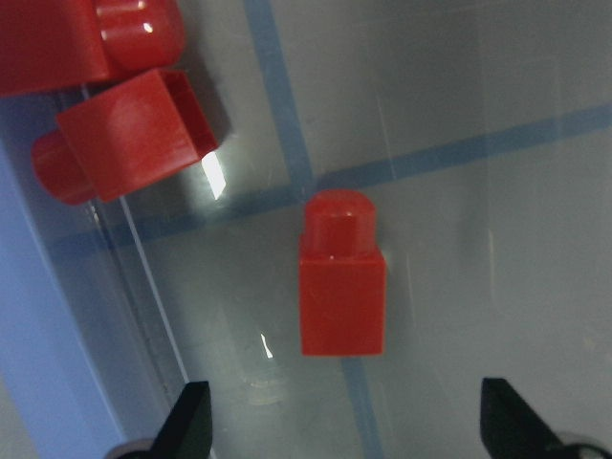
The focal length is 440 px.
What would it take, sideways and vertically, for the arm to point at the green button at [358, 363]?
No green button visible.
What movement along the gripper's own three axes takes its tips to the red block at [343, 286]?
Right 0.0 centimeters / up 3.8 centimeters / forward 0.1 centimeters.
